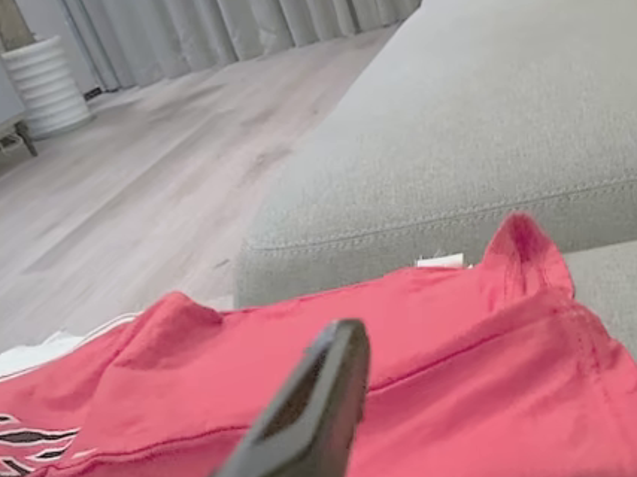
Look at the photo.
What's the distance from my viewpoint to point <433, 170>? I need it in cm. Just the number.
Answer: 59
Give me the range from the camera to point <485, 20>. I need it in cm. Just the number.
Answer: 100
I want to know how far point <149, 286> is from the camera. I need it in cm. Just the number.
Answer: 155
